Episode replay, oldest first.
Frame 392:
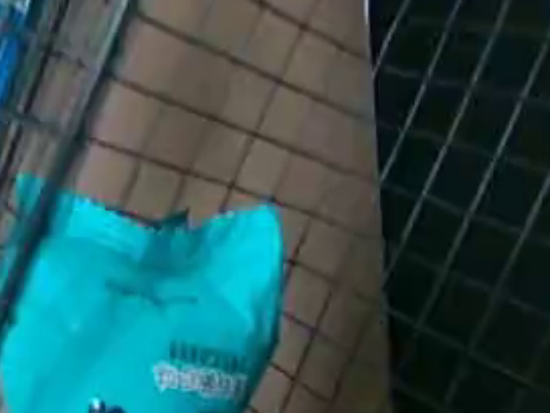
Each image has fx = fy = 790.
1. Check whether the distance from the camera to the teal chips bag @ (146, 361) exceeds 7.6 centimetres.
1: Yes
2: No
1
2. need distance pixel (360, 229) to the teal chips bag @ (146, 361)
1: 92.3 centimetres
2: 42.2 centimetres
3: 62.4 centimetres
3
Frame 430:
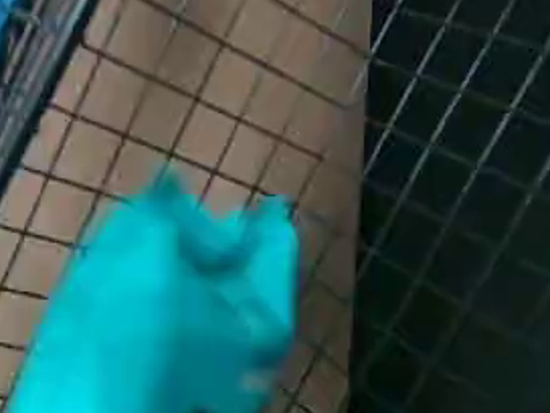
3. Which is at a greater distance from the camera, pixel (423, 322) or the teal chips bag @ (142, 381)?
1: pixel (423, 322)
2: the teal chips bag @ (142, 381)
1
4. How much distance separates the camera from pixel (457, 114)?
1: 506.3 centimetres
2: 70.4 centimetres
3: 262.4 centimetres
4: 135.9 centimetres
2
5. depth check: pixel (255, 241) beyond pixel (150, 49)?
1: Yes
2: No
2
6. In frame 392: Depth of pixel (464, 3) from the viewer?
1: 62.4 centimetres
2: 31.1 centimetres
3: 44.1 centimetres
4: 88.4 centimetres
1
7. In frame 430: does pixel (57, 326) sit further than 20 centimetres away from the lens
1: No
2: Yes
1
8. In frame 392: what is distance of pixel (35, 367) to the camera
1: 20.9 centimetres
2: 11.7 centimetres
2
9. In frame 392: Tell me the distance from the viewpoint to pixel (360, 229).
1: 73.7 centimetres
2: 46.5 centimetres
1
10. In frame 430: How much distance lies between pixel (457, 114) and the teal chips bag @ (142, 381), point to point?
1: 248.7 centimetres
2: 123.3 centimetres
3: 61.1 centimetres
3
